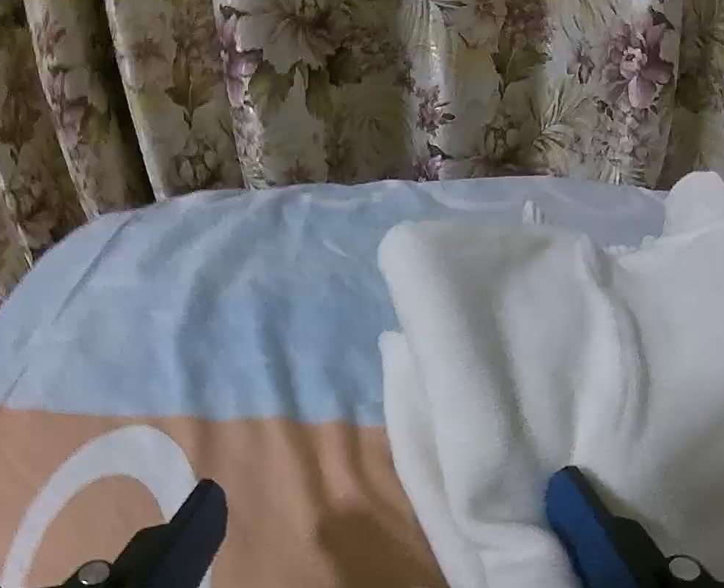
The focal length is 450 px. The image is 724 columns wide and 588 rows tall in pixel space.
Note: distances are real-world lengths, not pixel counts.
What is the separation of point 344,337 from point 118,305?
148 millimetres

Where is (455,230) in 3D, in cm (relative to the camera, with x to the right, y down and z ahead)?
(3.1, -2.2, 15.0)

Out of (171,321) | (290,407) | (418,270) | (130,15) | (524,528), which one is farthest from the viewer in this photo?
(130,15)

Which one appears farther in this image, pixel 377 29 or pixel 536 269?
pixel 377 29

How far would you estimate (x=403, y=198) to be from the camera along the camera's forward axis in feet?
1.062

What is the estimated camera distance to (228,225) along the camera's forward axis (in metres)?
0.307

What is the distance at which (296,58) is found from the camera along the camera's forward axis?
0.451 meters

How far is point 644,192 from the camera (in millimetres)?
329

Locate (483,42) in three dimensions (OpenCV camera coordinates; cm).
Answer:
(13.4, -29.5, 45.1)

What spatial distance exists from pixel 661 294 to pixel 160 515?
0.676ft

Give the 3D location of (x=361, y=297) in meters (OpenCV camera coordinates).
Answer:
(0.000, 0.002, 0.233)

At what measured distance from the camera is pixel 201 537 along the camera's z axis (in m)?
0.090

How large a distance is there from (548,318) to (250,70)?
0.424 m

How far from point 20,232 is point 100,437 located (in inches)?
23.86

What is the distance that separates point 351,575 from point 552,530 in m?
0.064

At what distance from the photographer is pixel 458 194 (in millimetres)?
326

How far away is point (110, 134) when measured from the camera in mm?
504

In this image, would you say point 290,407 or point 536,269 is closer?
point 536,269

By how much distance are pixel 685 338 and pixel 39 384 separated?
30.4 cm

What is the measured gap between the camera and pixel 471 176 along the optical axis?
54.4cm

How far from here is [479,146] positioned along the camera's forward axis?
1.726 feet

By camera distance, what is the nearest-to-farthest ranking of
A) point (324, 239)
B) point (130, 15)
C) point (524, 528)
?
point (524, 528) → point (324, 239) → point (130, 15)

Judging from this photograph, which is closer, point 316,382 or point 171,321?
point 316,382
